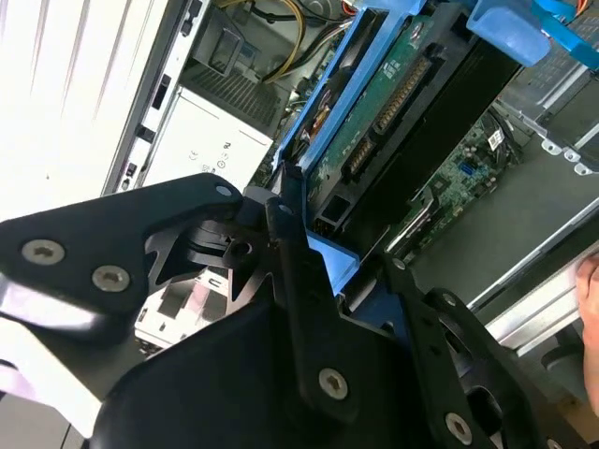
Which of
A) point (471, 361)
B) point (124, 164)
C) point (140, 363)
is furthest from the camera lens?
point (124, 164)

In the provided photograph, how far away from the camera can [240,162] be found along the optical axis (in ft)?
0.974

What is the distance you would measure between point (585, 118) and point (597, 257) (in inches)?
12.37

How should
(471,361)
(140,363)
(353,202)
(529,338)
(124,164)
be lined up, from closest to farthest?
(140,363)
(471,361)
(353,202)
(124,164)
(529,338)

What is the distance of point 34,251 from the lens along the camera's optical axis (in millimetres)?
65

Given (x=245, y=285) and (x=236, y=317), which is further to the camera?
(x=245, y=285)

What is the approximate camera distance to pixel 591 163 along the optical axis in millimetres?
280

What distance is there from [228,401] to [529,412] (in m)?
0.071

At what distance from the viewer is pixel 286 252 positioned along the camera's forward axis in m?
0.093

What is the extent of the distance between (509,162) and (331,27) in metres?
0.243

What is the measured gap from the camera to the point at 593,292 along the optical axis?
0.489m

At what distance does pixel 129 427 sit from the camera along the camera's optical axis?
0.051 metres

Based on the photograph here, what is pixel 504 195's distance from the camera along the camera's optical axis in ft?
1.325

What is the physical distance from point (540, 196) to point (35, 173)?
24.17 inches

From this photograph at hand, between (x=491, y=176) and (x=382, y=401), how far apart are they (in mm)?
422

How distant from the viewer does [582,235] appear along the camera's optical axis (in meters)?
0.291

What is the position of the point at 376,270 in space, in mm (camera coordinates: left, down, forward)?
(-27, 16, 126)

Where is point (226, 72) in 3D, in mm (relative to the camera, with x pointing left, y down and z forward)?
(51, -107, 263)

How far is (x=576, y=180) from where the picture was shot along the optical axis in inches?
12.72

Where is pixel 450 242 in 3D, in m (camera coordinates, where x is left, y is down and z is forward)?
(-0.186, 0.024, 0.451)

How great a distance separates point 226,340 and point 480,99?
0.098m

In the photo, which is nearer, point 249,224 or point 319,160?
point 249,224
